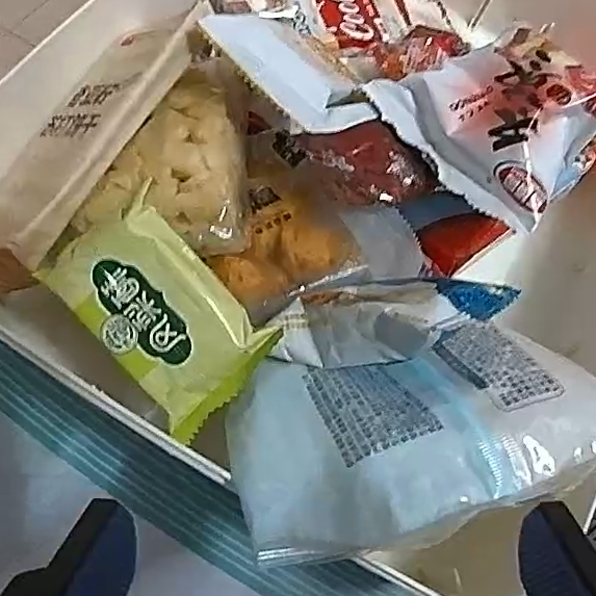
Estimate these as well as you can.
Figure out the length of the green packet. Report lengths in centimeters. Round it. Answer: About 6 centimeters.
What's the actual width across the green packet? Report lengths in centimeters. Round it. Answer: My estimate is 4 centimeters.
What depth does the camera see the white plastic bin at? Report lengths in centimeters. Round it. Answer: Maybe 27 centimeters.
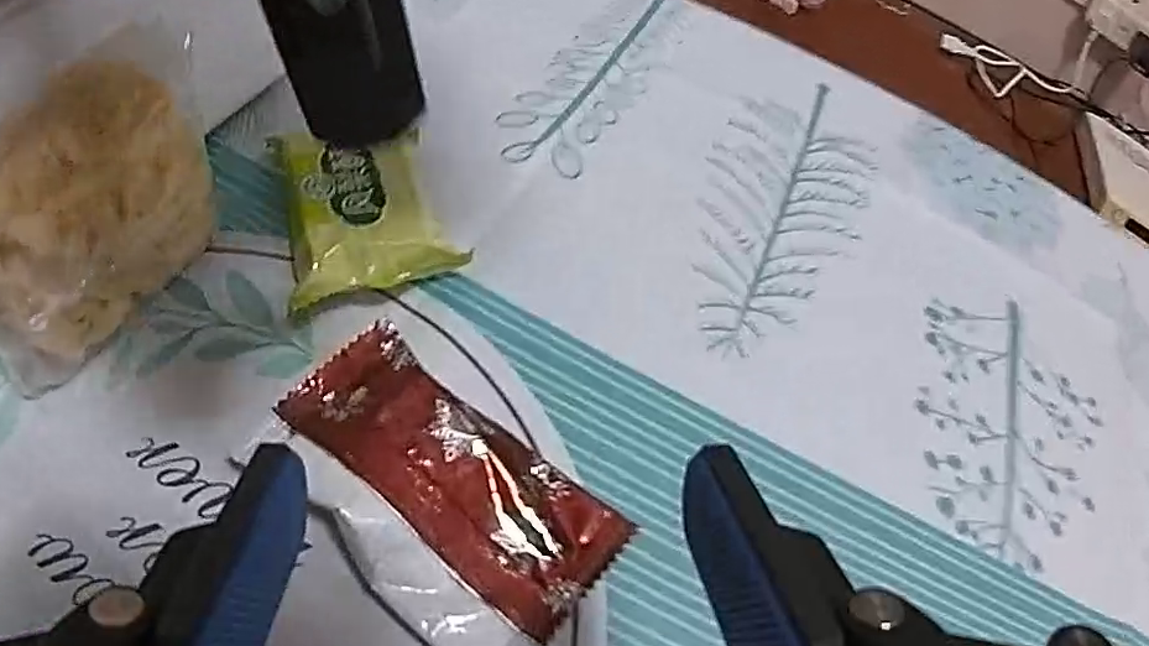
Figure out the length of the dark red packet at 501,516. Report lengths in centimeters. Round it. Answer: About 8 centimeters.
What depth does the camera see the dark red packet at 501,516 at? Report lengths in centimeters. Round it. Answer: Maybe 16 centimeters.
